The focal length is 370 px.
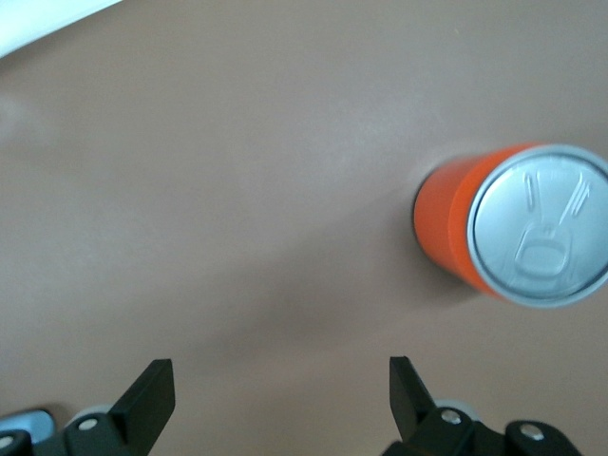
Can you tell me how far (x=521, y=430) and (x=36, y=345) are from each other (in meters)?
0.779

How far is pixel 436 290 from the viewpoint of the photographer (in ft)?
1.942

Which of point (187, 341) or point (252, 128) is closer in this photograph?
point (252, 128)

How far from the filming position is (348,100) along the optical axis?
564 mm

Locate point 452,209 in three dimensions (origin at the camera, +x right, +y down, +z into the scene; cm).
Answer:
(16.6, -2.3, 41.6)

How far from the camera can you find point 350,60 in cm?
55.6

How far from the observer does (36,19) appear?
0.576 m

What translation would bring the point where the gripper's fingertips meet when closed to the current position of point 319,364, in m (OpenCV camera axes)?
(0.033, 0.168, 0.455)

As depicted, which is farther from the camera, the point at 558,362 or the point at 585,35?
the point at 558,362

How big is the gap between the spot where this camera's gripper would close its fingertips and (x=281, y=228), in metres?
0.436

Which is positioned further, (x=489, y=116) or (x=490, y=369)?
(x=490, y=369)

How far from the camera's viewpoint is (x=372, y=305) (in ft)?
1.972

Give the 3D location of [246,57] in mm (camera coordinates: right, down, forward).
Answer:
(-92, -266, 565)

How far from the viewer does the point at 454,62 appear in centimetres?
54.7

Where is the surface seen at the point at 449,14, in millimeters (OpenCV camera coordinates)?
(213, -319, 540)

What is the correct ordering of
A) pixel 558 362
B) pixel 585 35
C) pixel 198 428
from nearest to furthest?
pixel 585 35, pixel 558 362, pixel 198 428

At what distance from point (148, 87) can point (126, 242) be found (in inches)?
10.01

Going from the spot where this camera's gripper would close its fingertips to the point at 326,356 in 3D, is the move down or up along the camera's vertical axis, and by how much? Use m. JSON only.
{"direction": "down", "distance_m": 0.154}

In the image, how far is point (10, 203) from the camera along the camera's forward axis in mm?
616

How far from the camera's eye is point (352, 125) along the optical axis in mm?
568

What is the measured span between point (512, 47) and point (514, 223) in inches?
12.74

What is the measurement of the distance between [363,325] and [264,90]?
0.408 meters

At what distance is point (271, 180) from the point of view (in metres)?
0.586

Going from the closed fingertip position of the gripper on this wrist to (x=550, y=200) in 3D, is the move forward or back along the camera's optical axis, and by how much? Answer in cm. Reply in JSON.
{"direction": "forward", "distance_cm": 20.8}

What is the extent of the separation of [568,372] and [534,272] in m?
0.342

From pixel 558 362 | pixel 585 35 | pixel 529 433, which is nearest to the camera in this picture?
pixel 529 433

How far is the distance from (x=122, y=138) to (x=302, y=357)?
1.535 feet
